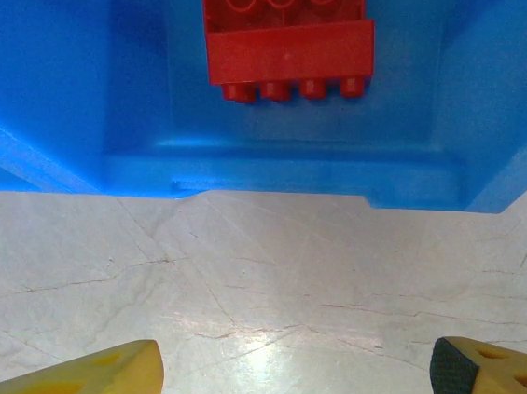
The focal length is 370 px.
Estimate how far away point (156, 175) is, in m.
0.13
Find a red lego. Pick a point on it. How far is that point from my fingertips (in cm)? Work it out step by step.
Where the fingertips would meet: at (297, 359), depth ~ 9.3 cm
Red lego: at (270, 43), depth ~ 13.6 cm
Ahead = object depth - fingertip depth = 13.6 - 9.3 = 4.3 cm
Right of the fingertips ~ -0.9 cm
Down from the fingertips ~ -10.2 cm
Total distance = sqrt(ahead**2 + right**2 + down**2) = sqrt(4.3**2 + (-0.9)**2 + (-10.2)**2) = 11.1 cm
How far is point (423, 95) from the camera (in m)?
0.16
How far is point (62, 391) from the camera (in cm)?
7.0
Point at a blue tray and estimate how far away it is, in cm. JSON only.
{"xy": [478, 99], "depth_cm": 10.9}
